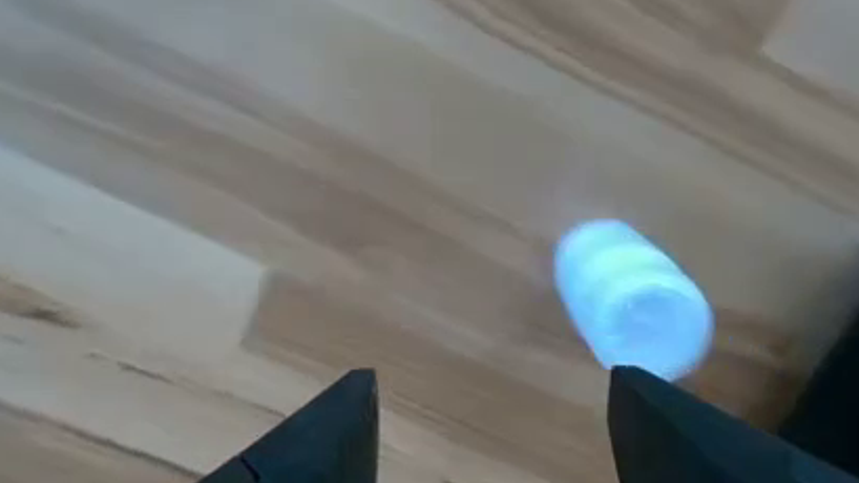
Operator: Quick check: the white bottle wider than 0.016 m?
Robot: yes
